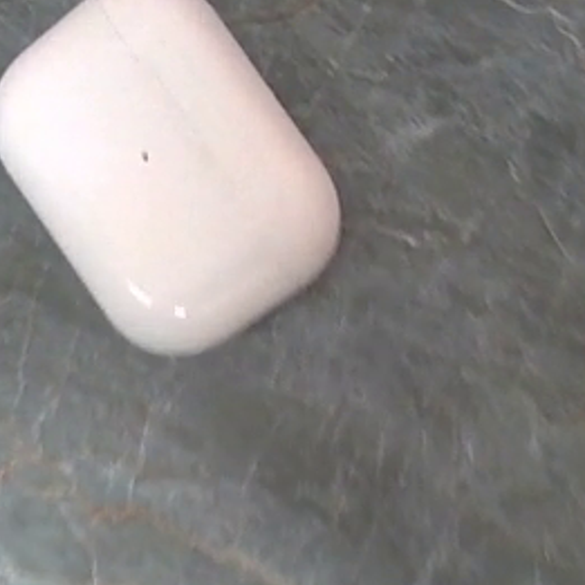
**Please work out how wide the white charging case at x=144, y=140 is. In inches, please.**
The real-world width of the white charging case at x=144, y=140 is close to 1.7 inches.

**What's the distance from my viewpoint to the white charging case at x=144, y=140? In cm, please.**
Along the camera's viewing axis, the white charging case at x=144, y=140 is 14.0 centimetres out.

